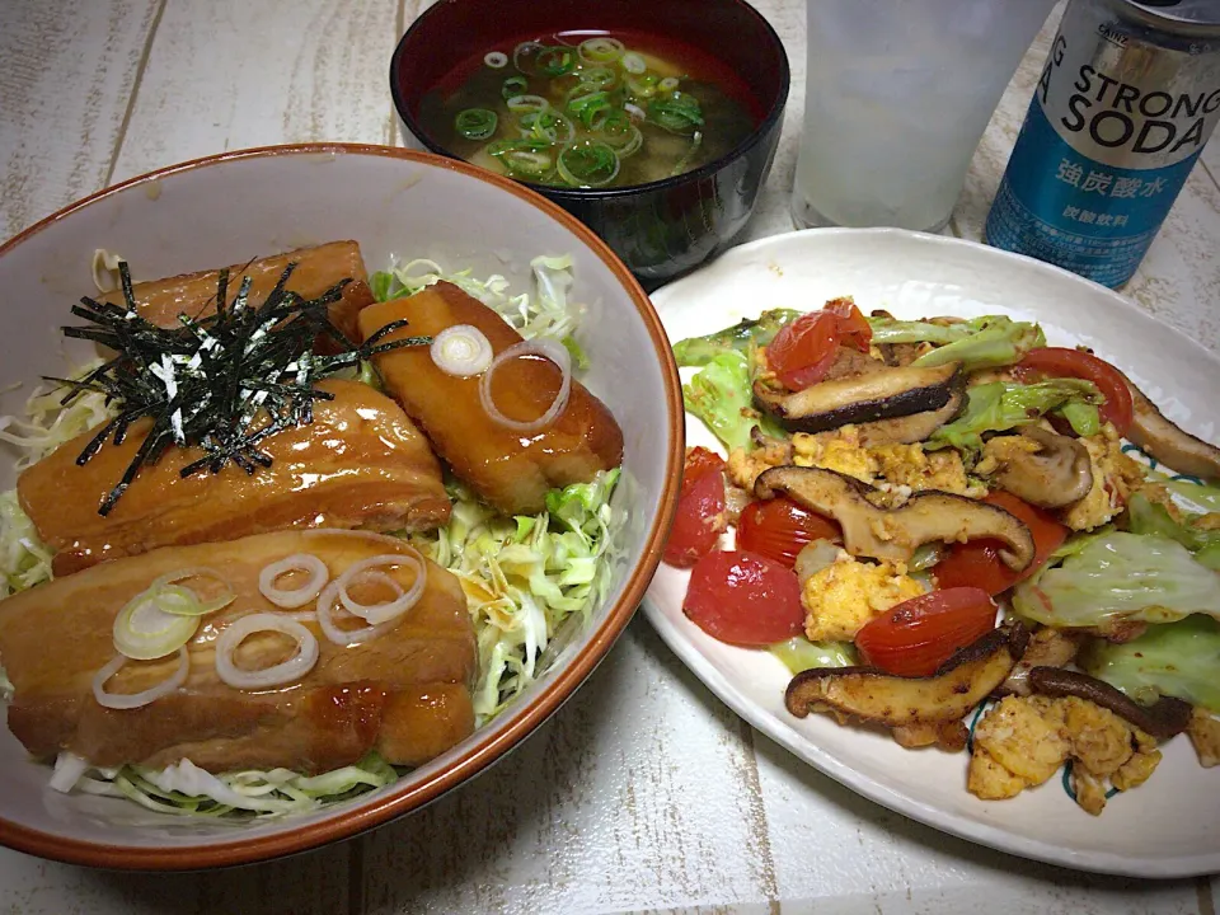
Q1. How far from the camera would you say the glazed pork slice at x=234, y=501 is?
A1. I'd say 25.9 cm.

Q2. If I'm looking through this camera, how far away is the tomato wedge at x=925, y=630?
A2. Roughly 28.5 cm from the viewpoint.

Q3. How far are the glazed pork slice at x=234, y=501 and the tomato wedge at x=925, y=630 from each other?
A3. Close to 16.4 cm.

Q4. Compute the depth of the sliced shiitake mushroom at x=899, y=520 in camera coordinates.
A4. Depth: 30.5 cm.

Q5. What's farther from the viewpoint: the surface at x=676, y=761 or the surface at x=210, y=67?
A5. That's the surface at x=210, y=67.

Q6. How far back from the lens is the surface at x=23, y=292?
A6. It's about 27.4 cm away.

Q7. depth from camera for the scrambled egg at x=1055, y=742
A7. It's roughly 27.4 cm from the lens.

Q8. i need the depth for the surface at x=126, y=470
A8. The surface at x=126, y=470 sits about 26.0 cm away.

